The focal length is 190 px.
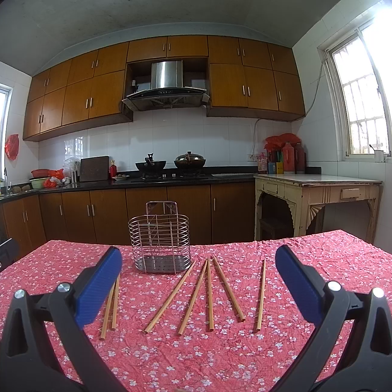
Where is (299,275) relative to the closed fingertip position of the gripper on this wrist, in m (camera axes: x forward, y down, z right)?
(-0.048, 0.005, 0.051)

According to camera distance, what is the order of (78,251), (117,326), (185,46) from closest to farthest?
(117,326), (78,251), (185,46)

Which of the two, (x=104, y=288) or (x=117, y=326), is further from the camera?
(x=117, y=326)

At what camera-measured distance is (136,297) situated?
1.067 ft

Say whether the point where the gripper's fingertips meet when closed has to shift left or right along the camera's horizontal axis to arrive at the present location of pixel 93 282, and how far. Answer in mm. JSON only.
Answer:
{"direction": "left", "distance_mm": 58}

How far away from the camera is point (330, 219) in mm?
1475

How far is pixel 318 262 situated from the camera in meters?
0.406

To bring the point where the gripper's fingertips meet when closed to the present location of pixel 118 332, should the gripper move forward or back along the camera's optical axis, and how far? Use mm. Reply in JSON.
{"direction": "forward", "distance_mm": 94}

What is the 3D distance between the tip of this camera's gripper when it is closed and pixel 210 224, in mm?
1518

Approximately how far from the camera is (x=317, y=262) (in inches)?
15.99

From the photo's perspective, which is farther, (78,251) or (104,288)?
(78,251)

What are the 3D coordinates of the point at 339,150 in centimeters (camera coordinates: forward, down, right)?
(129.6, -41.9, 131.9)

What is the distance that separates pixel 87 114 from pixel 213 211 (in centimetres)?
166.4

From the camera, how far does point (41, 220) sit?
152.8cm

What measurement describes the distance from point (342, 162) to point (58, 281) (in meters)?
1.949

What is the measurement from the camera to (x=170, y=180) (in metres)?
1.602

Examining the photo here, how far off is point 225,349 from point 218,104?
184.2 cm

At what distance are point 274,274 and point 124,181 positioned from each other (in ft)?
5.169

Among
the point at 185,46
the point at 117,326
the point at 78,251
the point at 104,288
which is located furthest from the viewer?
the point at 185,46

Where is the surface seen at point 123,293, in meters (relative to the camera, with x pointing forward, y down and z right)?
(0.334, 0.206, -0.155)

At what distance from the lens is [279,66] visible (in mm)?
1601

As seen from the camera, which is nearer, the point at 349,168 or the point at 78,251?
the point at 78,251

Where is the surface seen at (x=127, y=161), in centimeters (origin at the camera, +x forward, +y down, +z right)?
(205.2, -40.5, -80.7)

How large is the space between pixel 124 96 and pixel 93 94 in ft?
1.285

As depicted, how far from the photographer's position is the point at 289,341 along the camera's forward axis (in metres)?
0.190

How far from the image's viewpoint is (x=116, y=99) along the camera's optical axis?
5.236ft

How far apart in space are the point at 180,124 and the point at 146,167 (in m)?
0.705
